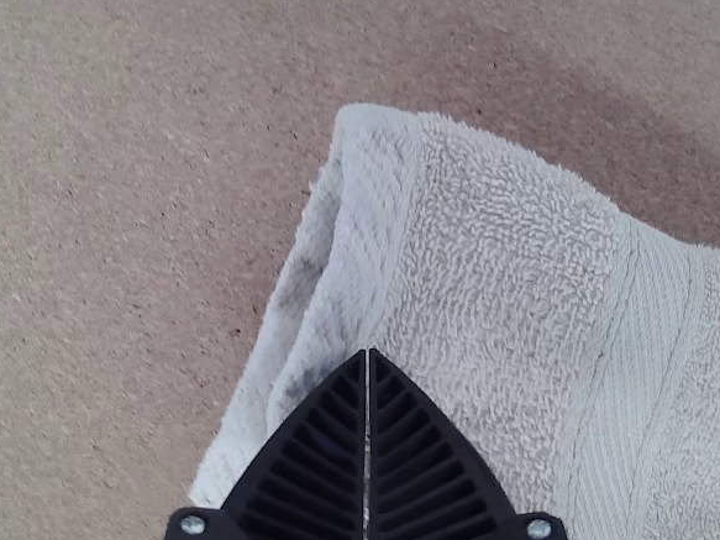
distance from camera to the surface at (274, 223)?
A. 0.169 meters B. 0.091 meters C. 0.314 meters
A
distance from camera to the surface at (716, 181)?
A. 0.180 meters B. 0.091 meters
A
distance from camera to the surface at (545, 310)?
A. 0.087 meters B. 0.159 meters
B
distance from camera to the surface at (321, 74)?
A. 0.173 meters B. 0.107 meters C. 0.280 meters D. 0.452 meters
A
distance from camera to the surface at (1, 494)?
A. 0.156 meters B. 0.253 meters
A
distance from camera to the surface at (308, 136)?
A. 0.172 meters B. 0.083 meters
A
